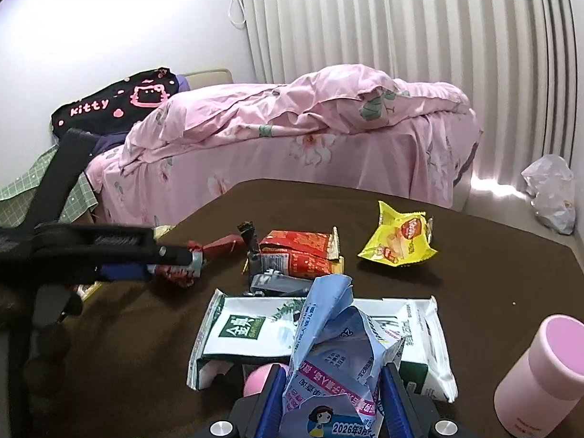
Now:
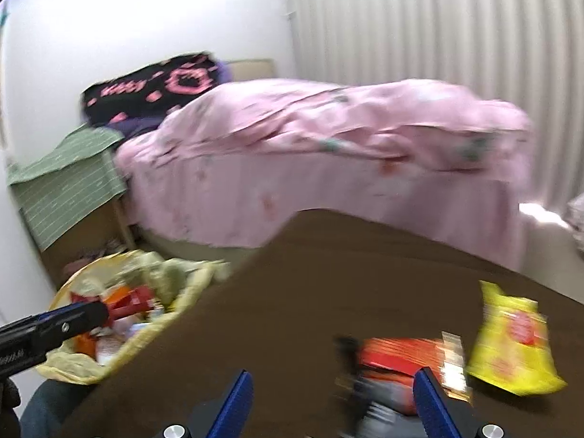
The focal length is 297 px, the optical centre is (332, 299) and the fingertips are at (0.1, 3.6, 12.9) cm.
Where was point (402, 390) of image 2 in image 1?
[288, 259]
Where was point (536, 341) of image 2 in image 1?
[421, 234]
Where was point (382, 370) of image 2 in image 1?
[274, 246]
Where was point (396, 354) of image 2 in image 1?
[289, 238]
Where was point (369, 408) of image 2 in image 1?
[262, 272]
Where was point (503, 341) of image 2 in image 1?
[394, 238]
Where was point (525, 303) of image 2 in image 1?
[420, 213]
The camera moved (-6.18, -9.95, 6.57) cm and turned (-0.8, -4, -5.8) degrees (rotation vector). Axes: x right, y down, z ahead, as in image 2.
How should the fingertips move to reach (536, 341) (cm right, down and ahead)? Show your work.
Same point in image 1: (421, 234)
Lens distortion: too large to triangulate
Depth by eye ≈ 21.6 cm
Right of the camera ≈ 18.1 cm
Down from the camera ≈ 3.8 cm
From the fingertips = (right, down, depth) - fingertips = (18.1, 3.8, 21.6) - (0.1, 3.6, 12.9) = (18.0, 0.2, 8.7) cm
Between the fingers? no
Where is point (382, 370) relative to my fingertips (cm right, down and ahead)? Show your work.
Same point in image 1: (274, 246)
Lens distortion: small
Corrected for the turn = (274, 246) rotated by (0.8, 4, 5.8) degrees = (301, 238)
Parallax in y = 238 - 370 = -132 px
Pixels from centre = 238 - 299 = -61 px
Depth = (focal length · move down - pixels from centre · move ahead) / parallax = (297 · (-9.95) - (-61) · 6.57) / (-132) = (-2955.15 - (-400.77)) / (-132) = -2554.38 / (-132) = 19.4 cm
Right of the camera ≈ 3.4 cm
Down from the camera ≈ 4.8 cm
From the fingertips = (right, down, depth) - fingertips = (3.4, 4.8, 19.4) - (0.1, 3.6, 12.9) = (3.3, 1.2, 6.5) cm
Between the fingers? no
